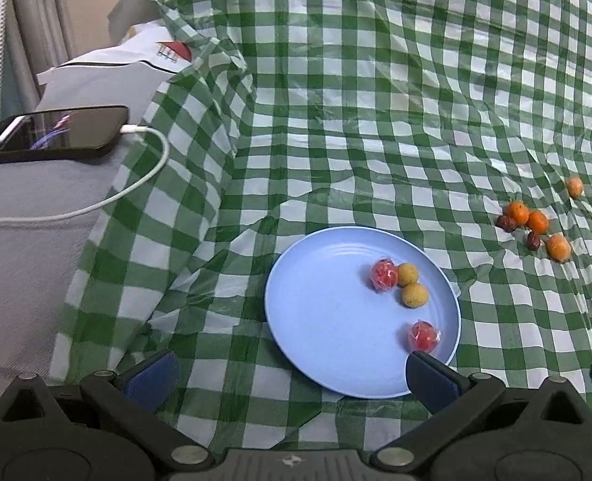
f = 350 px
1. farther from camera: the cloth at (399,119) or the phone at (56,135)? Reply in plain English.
Comparing how far the cloth at (399,119) and the phone at (56,135) are from the camera, the farther is the cloth.
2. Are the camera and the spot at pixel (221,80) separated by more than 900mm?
No
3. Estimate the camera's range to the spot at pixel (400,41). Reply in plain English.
In camera coordinates, the spot at pixel (400,41) has a depth of 527mm.
